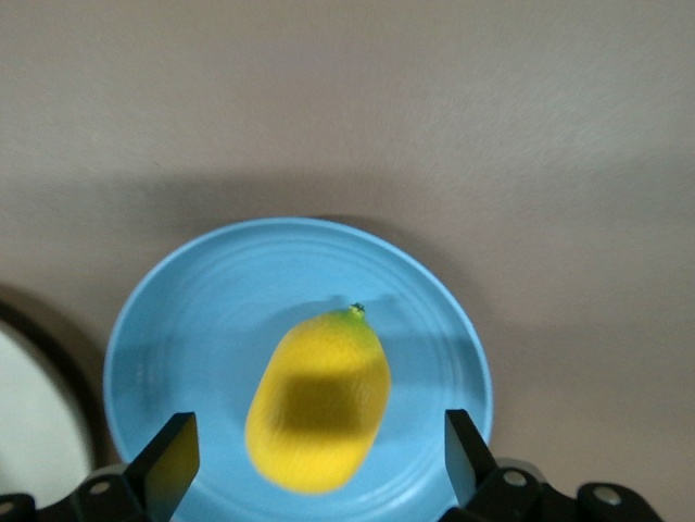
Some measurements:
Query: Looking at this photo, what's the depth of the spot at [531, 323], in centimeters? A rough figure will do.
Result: 22 centimeters
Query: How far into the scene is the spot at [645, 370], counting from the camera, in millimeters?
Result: 225 millimeters
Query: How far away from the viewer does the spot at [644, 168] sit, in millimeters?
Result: 203 millimeters
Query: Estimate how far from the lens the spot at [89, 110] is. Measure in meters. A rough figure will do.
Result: 0.21 meters
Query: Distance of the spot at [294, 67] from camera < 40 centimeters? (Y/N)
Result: Y
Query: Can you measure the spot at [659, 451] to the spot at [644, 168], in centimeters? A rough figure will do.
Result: 16 centimeters
